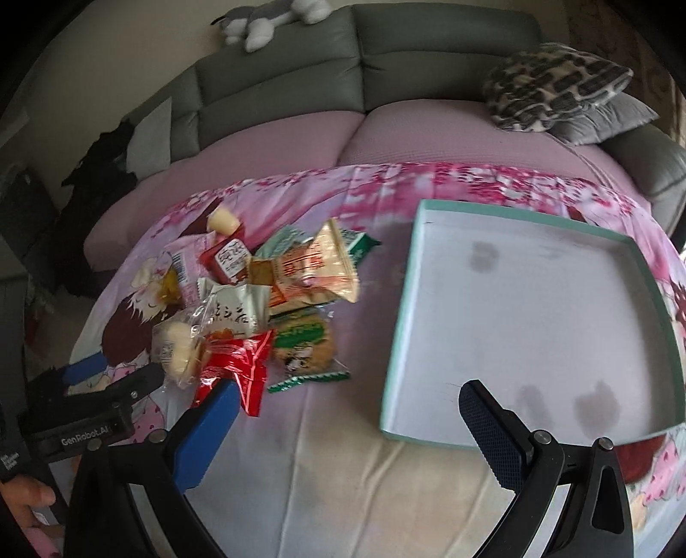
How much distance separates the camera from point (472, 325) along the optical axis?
196 mm

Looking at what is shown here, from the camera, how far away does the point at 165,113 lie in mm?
809

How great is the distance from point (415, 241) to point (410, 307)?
6.1cm

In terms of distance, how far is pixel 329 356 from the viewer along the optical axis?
0.198 metres

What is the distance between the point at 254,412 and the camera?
0.166m

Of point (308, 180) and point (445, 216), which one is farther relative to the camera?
point (308, 180)

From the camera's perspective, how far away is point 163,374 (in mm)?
154

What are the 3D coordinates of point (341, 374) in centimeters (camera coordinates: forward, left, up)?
(18.6, 0.5, -5.2)

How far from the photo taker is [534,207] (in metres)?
0.264

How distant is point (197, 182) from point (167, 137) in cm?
72.2

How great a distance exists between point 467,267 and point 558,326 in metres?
0.103

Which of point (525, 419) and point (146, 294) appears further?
point (146, 294)

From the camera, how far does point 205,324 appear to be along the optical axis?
0.198m

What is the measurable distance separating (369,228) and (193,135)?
1221 mm

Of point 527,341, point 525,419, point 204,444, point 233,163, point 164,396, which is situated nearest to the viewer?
point 204,444

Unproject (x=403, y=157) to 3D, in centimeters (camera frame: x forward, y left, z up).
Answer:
(41.2, -10.0, 25.9)

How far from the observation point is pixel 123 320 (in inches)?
11.33

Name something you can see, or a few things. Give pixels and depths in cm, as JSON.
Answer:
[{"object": "teal tray", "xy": [528, 326], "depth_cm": 18.1}]
